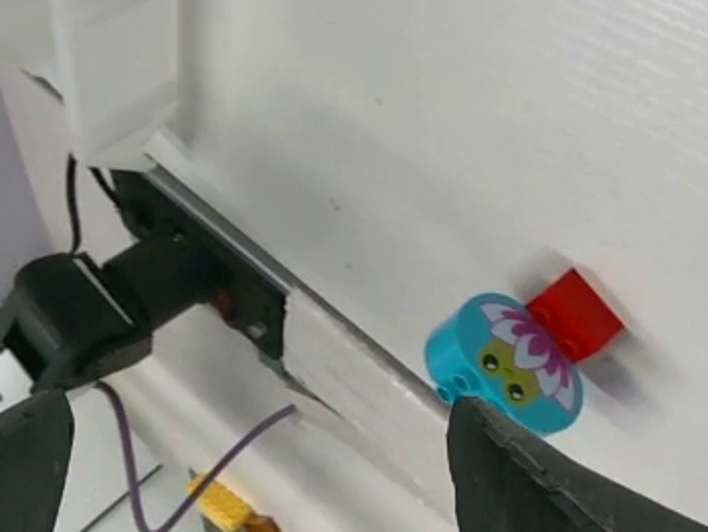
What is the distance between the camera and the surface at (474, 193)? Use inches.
13.7 inches
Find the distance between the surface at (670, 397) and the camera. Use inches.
12.9 inches
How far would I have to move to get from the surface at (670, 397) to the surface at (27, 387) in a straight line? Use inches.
15.5 inches
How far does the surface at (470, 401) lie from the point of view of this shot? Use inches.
5.4 inches
